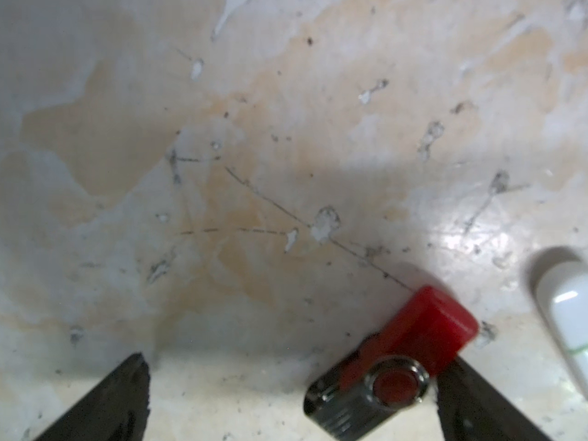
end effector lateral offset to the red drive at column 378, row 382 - right 0.020 m
